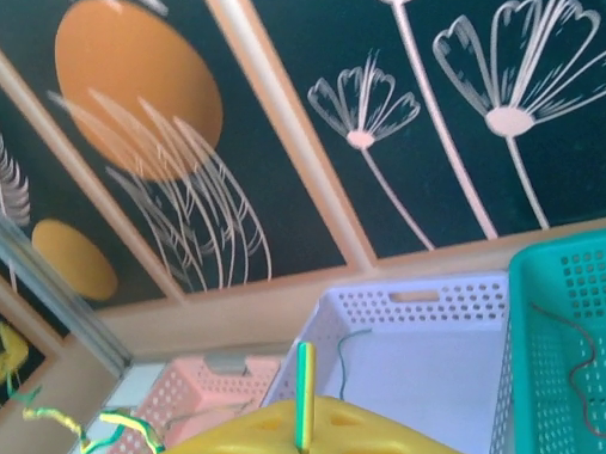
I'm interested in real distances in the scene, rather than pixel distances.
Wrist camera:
[request] Tell me how far it is between the point at (99,36) and the point at (551,364).
[reply] Somewhere around 23.5 in.
[request] Report the depth value at the point at (99,36).
[reply] I'd say 21.5 in.
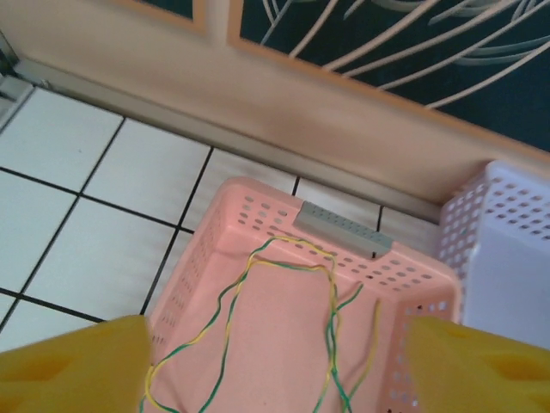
[request] Tell me how far it is between the point at (30,98) and the point at (443,126).
[reply] Somewhere around 16.4 in.
[request] Report the depth value at the point at (120,251).
[reply] I'd say 12.3 in.
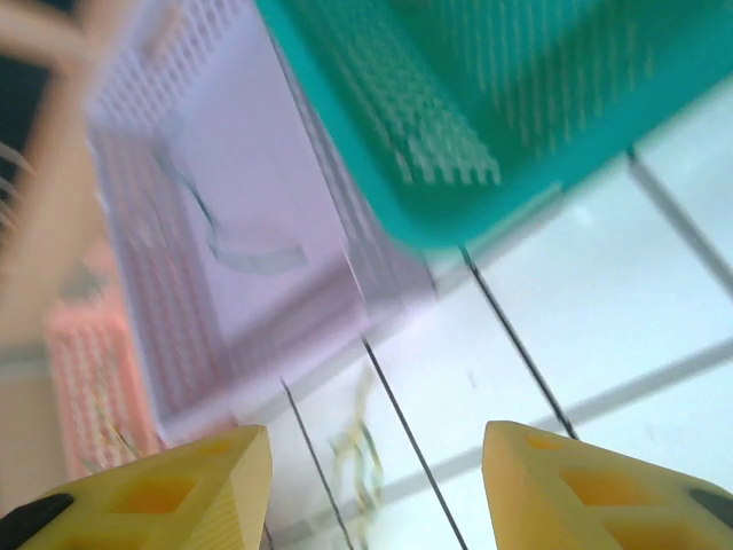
[request] Tell me how far it is between the point at (483,516) and the point at (346,497).
[reply] Somewhere around 4.5 in.
[request] Report the depth value at the point at (582,321).
[reply] I'd say 9.3 in.
